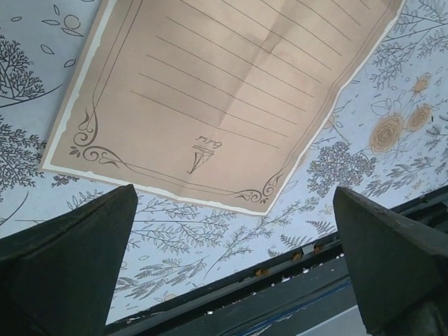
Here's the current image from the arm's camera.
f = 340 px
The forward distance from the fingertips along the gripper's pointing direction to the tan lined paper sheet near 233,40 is 4.3 inches.
